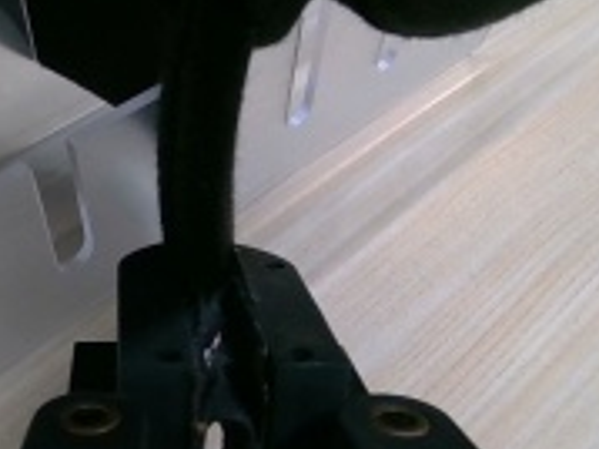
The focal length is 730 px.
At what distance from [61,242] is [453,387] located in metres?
0.115

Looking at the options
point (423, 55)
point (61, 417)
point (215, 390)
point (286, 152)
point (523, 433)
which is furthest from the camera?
point (423, 55)

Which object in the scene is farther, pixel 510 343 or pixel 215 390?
pixel 510 343

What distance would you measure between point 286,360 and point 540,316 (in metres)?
0.166

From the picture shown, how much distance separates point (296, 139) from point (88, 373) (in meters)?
0.146

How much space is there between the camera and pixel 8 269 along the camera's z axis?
5.79 inches

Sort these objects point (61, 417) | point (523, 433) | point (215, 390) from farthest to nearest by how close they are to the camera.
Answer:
point (523, 433)
point (215, 390)
point (61, 417)

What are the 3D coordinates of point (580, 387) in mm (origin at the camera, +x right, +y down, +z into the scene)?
(75, 45, 216)

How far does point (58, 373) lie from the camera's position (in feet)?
0.606

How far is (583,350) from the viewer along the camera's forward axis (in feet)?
0.737

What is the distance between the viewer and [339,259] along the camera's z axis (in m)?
0.230

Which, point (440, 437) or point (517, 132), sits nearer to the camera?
point (440, 437)

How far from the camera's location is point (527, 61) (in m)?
0.300

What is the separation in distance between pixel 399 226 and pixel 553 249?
4.7 cm

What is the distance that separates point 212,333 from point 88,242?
0.080 m

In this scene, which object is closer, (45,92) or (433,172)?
(45,92)

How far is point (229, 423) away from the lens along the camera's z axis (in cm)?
8.8

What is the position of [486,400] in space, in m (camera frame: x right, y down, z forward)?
(0.049, 0.048, 0.208)

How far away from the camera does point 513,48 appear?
0.998ft

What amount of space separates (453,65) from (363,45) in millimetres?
84

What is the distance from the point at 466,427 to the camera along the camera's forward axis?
0.202 meters

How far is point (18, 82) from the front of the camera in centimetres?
19.8

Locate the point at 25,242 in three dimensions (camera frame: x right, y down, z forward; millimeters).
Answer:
(-58, 4, 145)
